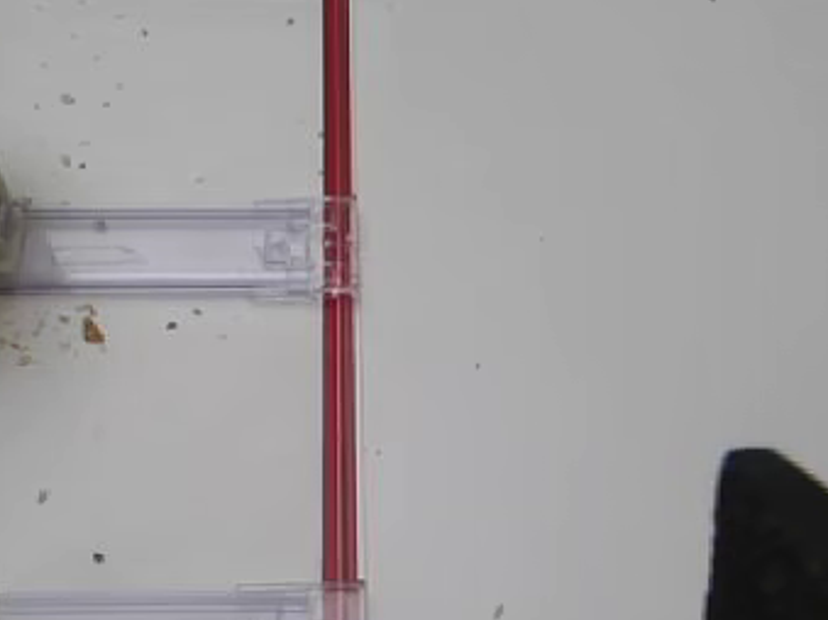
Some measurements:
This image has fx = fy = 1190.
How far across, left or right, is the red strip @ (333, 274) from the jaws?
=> Looks like 4 millimeters left.
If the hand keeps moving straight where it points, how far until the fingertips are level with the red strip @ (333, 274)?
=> Close to 268 millimeters.
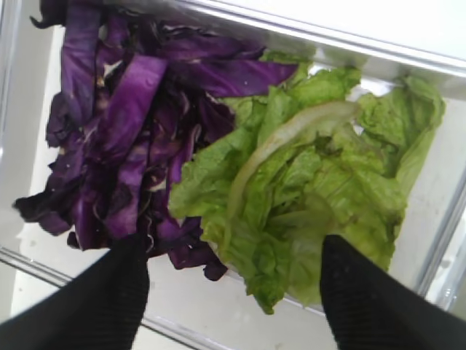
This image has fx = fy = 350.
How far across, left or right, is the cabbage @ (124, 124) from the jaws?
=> Looks like 53 millimeters left.
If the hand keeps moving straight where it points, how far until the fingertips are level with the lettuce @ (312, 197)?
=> Close to 45 millimeters.
